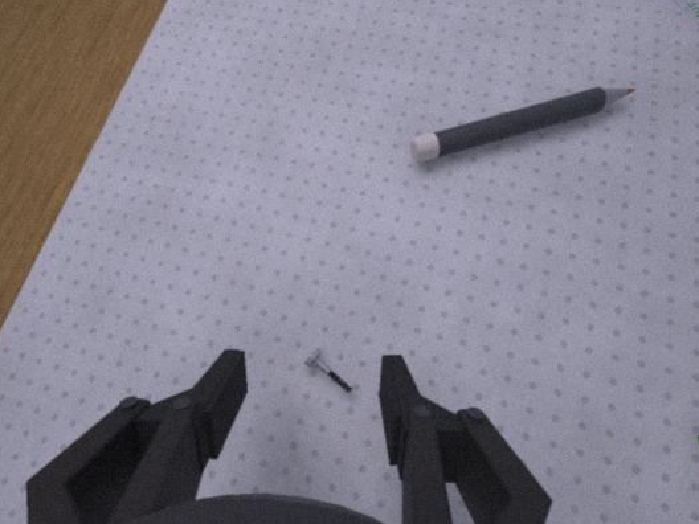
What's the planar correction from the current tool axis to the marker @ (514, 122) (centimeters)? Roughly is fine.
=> right 10 cm; up 10 cm
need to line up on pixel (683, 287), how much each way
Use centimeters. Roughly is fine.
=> right 18 cm; up 2 cm
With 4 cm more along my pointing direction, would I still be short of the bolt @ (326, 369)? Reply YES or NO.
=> NO
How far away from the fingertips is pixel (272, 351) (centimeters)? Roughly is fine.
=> around 4 cm
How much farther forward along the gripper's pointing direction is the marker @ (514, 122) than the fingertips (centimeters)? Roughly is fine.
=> around 8 cm
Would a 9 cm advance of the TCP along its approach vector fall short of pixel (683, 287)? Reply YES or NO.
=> NO
